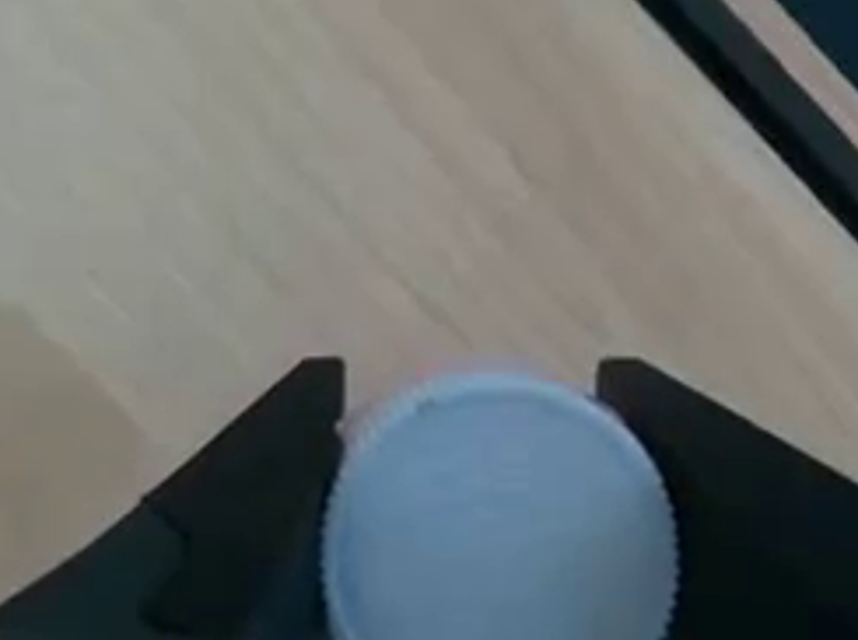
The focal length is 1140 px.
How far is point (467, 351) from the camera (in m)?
0.157
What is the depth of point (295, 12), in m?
0.157
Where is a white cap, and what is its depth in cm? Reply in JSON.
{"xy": [495, 529], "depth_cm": 8.5}
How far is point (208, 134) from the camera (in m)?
0.156
